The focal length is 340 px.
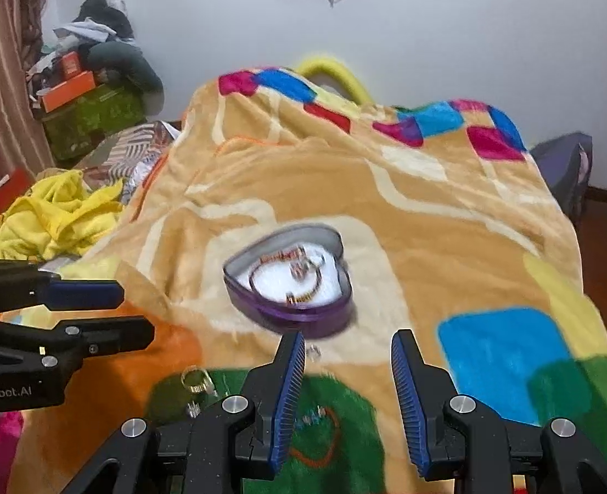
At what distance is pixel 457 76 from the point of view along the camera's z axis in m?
1.196

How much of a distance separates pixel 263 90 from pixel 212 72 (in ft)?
3.554

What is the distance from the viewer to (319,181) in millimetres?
369

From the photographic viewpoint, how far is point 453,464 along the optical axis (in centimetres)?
5.7

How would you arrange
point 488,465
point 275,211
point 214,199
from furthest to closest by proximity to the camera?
point 214,199
point 275,211
point 488,465

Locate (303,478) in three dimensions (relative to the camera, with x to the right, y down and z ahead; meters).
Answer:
(-0.004, 0.125, 0.154)

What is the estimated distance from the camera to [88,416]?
0.164 m

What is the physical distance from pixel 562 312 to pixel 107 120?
1856mm

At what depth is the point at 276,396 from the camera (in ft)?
0.268

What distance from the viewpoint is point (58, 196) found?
601mm

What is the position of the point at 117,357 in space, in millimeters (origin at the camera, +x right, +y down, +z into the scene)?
(-131, 74, 200)

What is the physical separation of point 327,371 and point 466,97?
1.436 meters

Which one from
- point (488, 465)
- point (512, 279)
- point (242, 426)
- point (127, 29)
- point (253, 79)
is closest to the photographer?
point (488, 465)

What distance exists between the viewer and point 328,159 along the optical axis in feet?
1.297

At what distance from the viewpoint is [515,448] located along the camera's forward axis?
0.184 feet

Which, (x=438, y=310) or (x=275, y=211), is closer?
(x=438, y=310)

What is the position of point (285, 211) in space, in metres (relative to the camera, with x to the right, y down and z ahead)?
(-0.019, -0.036, 0.349)

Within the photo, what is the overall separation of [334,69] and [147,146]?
2.708 ft

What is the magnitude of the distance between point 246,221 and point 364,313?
165 mm

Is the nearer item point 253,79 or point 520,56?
point 253,79

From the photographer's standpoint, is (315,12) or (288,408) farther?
(315,12)

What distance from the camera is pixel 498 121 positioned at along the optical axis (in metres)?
0.613

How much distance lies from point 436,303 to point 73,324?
0.794 ft
